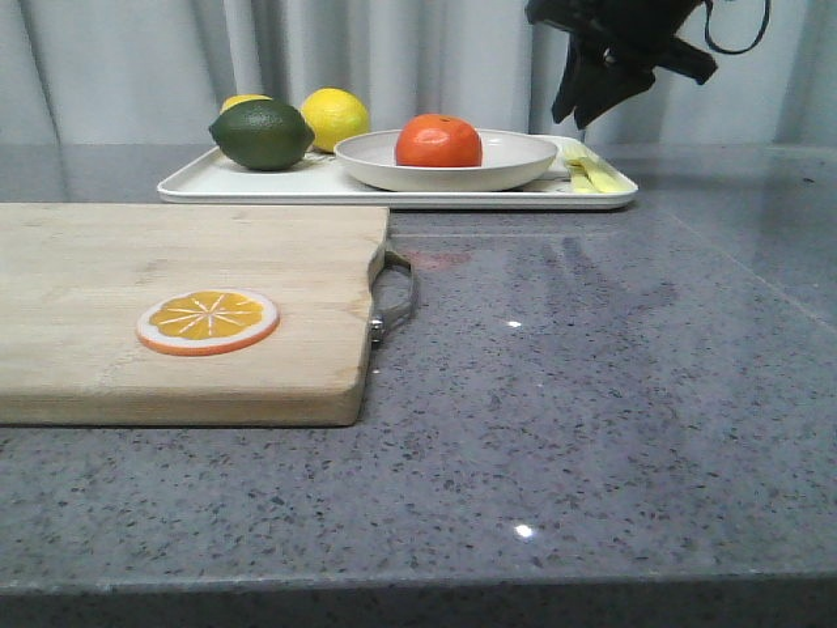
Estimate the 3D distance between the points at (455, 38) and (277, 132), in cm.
29.5
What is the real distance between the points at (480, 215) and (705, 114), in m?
0.461
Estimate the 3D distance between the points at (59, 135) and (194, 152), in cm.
15.5
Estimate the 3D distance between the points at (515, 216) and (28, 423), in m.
0.352
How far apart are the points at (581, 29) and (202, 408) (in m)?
0.425
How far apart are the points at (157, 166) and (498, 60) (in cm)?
41.6
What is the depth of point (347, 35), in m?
0.802
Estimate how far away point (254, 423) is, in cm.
23.0
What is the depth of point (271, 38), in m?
0.815
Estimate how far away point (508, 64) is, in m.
0.722
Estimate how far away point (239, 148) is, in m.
0.578
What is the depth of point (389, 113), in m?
0.743
